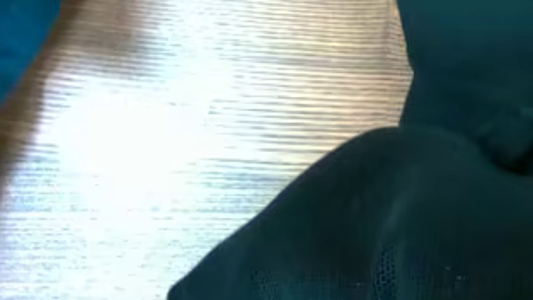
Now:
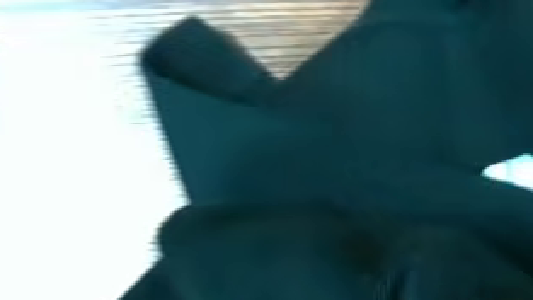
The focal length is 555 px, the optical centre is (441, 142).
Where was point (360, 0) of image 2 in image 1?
out of view
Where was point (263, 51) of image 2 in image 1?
out of view
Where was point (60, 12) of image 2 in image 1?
out of view
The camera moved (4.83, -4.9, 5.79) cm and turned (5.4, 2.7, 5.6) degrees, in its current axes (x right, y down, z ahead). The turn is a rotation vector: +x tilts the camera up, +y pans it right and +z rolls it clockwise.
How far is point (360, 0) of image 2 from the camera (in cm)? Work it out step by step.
Same point in image 1: out of view, so can't triangulate
Depth by eye ≈ 22.1 cm
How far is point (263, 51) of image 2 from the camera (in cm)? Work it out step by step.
Same point in image 1: out of view, so can't triangulate
Depth by eye ≈ 21.3 cm
